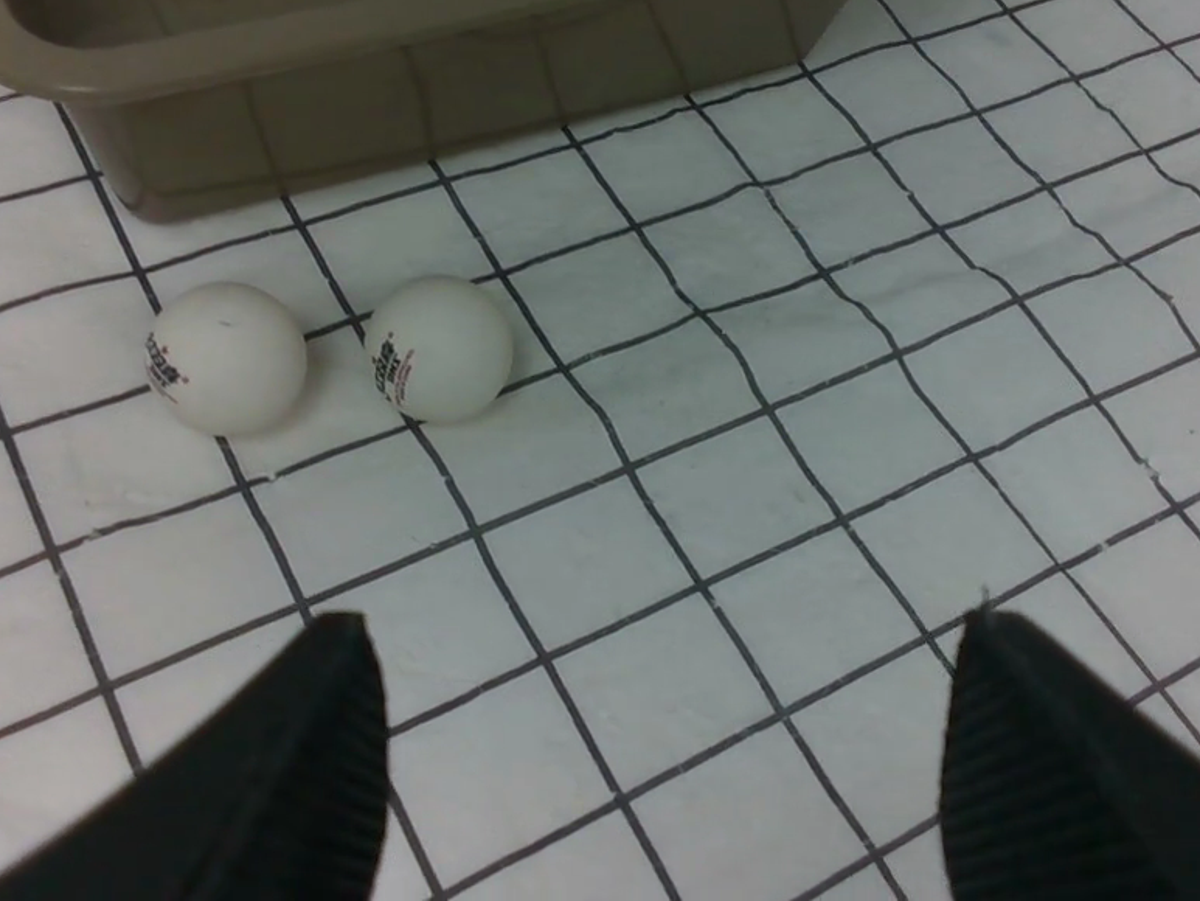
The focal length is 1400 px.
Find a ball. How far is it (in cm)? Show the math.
Position in the image: (230, 351)
Endpoints: (148, 359), (306, 359)
Size in pixels = 306 - 148 = 158 px
Real size: about 3.9 cm
Distance = focal length * real size / size in pixels = 1400 * 3.9 / 158 = 34.6 cm
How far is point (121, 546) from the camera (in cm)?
35.7
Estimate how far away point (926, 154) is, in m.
0.494
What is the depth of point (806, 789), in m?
0.350
